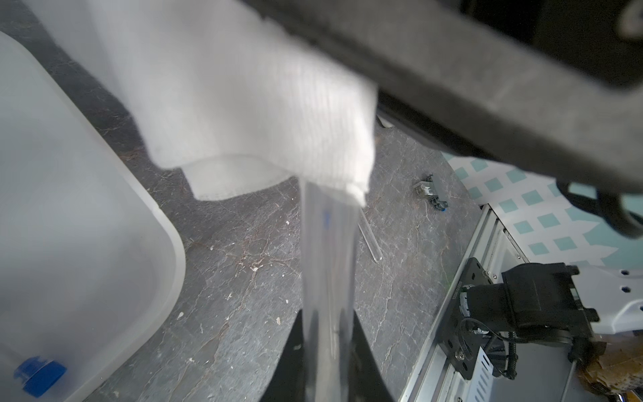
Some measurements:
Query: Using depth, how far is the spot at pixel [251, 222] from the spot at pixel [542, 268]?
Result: 38.1 cm
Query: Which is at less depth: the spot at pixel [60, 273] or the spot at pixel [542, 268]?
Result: The spot at pixel [60, 273]
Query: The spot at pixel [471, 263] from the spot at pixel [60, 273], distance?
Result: 54.7 cm
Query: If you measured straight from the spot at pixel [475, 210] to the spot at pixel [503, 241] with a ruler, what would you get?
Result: 9.9 cm
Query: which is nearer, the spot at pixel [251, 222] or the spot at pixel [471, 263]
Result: The spot at pixel [251, 222]
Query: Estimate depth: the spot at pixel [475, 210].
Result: 54.4 cm
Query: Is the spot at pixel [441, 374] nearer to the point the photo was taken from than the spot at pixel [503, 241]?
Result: Yep
